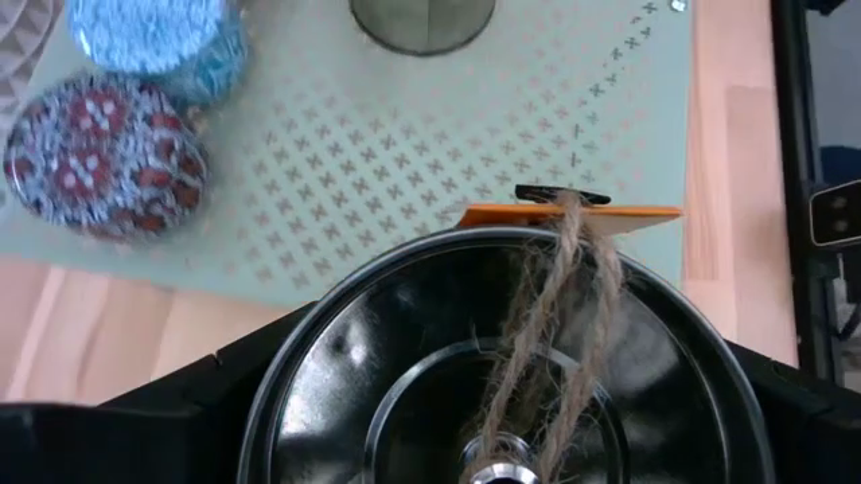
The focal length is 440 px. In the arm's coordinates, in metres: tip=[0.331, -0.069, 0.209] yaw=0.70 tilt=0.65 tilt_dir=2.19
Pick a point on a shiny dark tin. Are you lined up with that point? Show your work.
Shiny dark tin: pixel (491, 377)
Where the gripper would land if lowered vertically: (474, 321)
Offset right in the image ≈ -0.002 m
Offset up in the image ≈ -0.014 m
Image right, in the arm's axes = (cos(yaw), sin(yaw)) = (cos(0.70), sin(0.70)) = (0.765, 0.644)
Image up, in the arm's axes = (-sin(yaw), cos(yaw)) = (-0.644, 0.765)
Move = offset right · image right + offset up · image up = -0.002 · (0.765, 0.644) + (-0.014) · (-0.644, 0.765) = (0.007, -0.012) m
New position = tip + move = (0.331, -0.069) + (0.007, -0.012) = (0.338, -0.081) m
Length of the move = √(0.007² + (-0.012)²) = 0.014 m
Lined up (within 0.02 m)? 0.014 < 0.02, so yes
